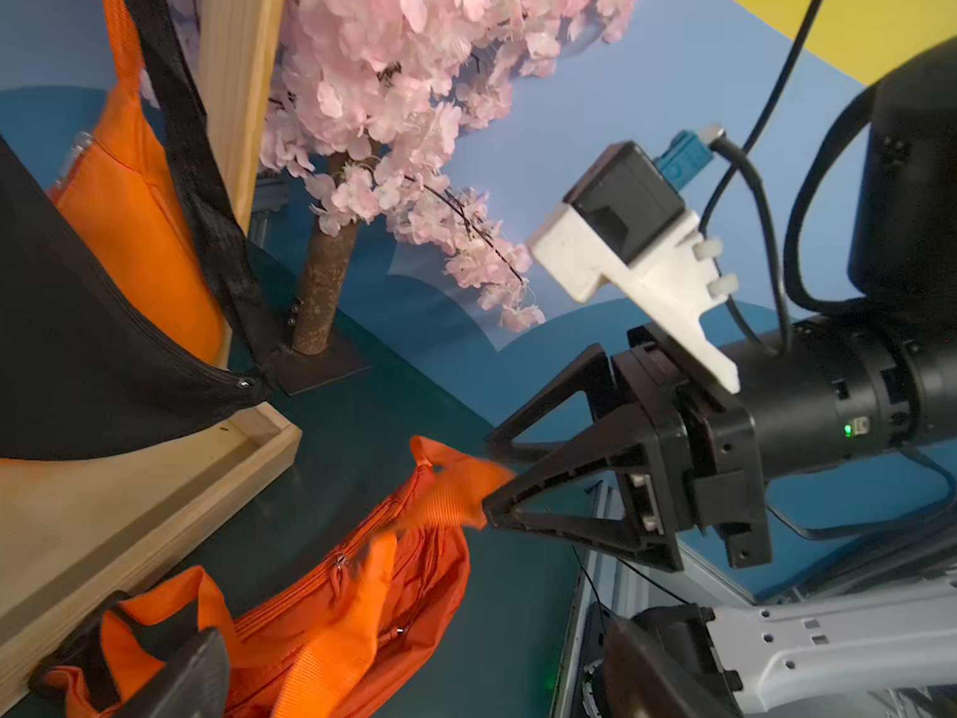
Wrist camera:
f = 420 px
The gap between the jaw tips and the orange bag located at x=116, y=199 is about 28.5 centimetres.
